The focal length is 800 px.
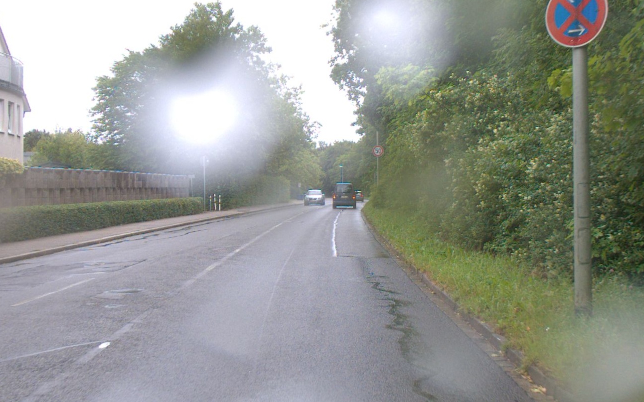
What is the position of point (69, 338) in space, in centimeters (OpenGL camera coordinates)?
(-243, -126, -779)

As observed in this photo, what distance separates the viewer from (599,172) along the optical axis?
923 cm

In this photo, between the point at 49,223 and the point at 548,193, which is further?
the point at 49,223

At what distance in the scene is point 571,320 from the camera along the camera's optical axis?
7.38 m

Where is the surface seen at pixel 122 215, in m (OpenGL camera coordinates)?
(-7.80, -0.56, -31.50)

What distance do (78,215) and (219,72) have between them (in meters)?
31.5

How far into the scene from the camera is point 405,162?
2627 cm

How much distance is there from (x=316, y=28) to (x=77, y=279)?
27.9 m

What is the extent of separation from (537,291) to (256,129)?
152ft

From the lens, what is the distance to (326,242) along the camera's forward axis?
2089 cm

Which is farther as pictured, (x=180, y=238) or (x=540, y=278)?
(x=180, y=238)

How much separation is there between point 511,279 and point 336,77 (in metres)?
23.6

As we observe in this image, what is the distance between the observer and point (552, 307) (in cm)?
792

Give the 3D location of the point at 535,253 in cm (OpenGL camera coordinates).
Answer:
(292, -69, -1103)

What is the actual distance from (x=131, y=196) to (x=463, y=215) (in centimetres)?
2437

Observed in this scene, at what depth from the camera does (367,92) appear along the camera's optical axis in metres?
37.2

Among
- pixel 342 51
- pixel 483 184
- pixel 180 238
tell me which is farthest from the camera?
pixel 342 51

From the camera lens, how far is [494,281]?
32.3ft

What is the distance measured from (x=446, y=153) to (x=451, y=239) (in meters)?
2.62

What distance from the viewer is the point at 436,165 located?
60.1ft

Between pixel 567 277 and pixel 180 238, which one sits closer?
pixel 567 277

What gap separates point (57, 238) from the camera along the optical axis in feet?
77.1

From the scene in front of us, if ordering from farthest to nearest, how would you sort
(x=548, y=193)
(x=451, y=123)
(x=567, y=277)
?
(x=451, y=123) > (x=548, y=193) > (x=567, y=277)
